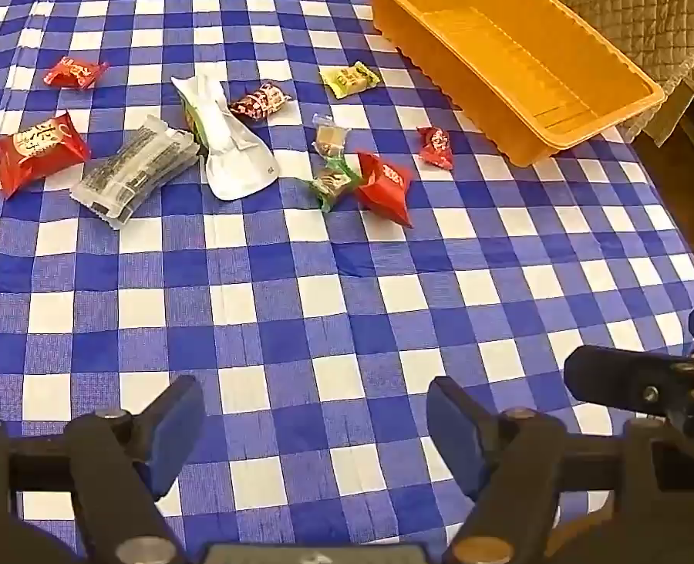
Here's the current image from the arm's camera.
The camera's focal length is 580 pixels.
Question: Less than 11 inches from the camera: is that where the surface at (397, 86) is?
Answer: nope

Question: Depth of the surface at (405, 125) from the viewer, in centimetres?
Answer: 46.8

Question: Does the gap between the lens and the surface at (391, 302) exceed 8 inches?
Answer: yep

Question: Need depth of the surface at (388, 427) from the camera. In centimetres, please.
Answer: 32.5

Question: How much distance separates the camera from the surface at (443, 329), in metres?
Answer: 0.372

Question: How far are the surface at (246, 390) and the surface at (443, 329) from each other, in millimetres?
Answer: 134

